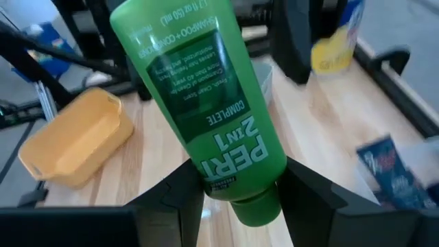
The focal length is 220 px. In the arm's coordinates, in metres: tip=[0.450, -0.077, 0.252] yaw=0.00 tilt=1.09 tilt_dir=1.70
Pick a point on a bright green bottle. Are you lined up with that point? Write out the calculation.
Bright green bottle: pixel (207, 103)
Spot straight below the gripper: (241, 162)
Offset right in the picture ≈ -0.004 m
Offset up in the picture ≈ -0.004 m
Picture right, in the arm's axes = (cos(yaw), sin(yaw)) = (cos(0.00), sin(0.00)) = (1.000, 0.000)
Picture up, in the arm's axes = (-sin(yaw), cos(yaw)) = (0.000, 1.000)
Move = offset right × picture right + offset up × picture up = -0.004 × (1.000, 0.000) + (-0.004) × (0.000, 1.000) = (-0.004, -0.004) m
Target = tip + move = (0.450, -0.077) + (-0.004, -0.004) = (0.446, -0.081) m
Length of the move = √((-0.004)² + (-0.004)²) = 0.006 m
Lined up (within 0.02 m)? 0.006 < 0.02, so yes
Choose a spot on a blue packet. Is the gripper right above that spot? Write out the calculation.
Blue packet: pixel (384, 165)
Spot straight below the gripper: (241, 162)
Offset right in the picture ≈ 0.154 m
Offset up in the picture ≈ 0.083 m
Picture right, in the arm's axes = (cos(yaw), sin(yaw)) = (cos(0.00), sin(0.00)) = (1.000, 0.000)
Picture up, in the arm's axes = (-sin(yaw), cos(yaw)) = (0.000, 1.000)
Move = offset right × picture right + offset up × picture up = 0.154 × (1.000, 0.000) + 0.083 × (0.000, 1.000) = (0.154, 0.083) m
Target = tip + move = (0.450, -0.077) + (0.154, 0.083) = (0.604, 0.006) m
Length of the move = √(0.154² + 0.083²) = 0.175 m
Lined up (within 0.02 m)? 0.175 ≥ 0.02, so no
